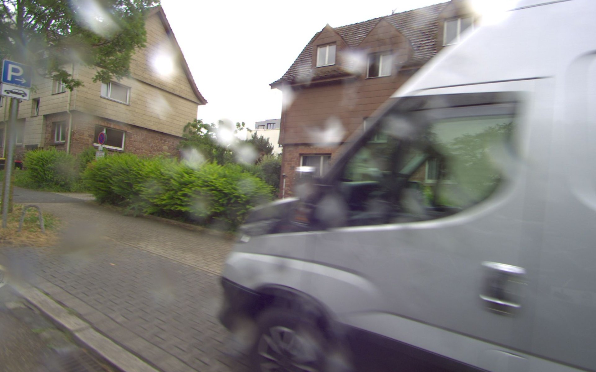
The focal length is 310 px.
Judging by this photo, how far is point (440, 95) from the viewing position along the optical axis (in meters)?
1.61

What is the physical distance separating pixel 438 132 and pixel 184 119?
76.3 feet

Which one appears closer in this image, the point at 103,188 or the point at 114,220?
the point at 114,220

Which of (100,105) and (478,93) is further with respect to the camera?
(100,105)

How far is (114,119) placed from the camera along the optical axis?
1818 centimetres

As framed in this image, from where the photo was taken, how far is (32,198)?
10513 millimetres

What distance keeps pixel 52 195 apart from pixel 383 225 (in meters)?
14.5

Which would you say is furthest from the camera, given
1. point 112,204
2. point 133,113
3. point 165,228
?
point 133,113

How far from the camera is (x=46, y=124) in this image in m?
18.4

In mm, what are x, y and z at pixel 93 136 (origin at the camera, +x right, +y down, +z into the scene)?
(-11704, -3168, 17391)

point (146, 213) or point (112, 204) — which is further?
point (112, 204)

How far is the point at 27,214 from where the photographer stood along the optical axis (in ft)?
22.6

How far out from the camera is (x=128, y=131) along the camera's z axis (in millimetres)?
19090

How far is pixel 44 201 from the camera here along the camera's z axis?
10086 mm

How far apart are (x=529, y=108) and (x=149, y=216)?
950cm

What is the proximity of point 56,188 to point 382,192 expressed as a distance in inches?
639

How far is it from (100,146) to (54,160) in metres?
4.70

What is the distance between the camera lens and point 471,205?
1543 mm

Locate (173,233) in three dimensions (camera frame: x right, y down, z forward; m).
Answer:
(-2.96, 0.89, 7.23)

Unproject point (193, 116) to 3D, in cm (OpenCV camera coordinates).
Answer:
(-800, -569, 2320)

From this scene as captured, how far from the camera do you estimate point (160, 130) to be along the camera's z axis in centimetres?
2079

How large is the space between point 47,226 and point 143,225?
1.96 metres

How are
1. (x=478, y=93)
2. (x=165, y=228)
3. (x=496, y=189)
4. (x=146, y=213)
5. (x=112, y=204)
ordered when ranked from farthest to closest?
1. (x=112, y=204)
2. (x=146, y=213)
3. (x=165, y=228)
4. (x=478, y=93)
5. (x=496, y=189)
